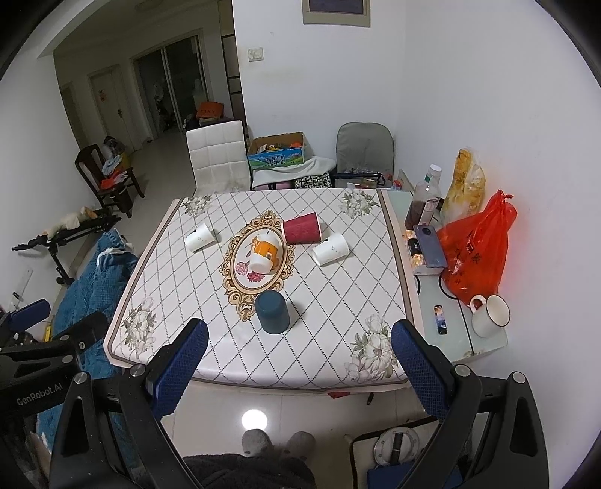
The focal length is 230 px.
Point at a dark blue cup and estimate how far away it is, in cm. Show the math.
Pixel: (272, 312)
Edges: (258, 317), (287, 307)
Size in the image = sqrt((287 - 258)^2 + (317 - 307)^2) = 31 px
Real size ≈ 6.7 cm
Depth = focal length * real size / size in the image = 230 * 6.7 / 31 = 49.7 cm
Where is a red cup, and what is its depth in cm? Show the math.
Pixel: (301, 227)
Edges: (284, 234), (319, 226)
Size in the image = sqrt((319 - 284)^2 + (234 - 226)^2) = 36 px
Real size ≈ 10.3 cm
Depth = focal length * real size / size in the image = 230 * 10.3 / 36 = 65.8 cm
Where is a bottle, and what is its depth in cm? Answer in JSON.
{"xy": [424, 199], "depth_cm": 57.4}
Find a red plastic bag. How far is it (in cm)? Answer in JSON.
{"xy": [475, 252], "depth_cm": 44.4}
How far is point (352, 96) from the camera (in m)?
1.122
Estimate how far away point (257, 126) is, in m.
1.337
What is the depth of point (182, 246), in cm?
74.0
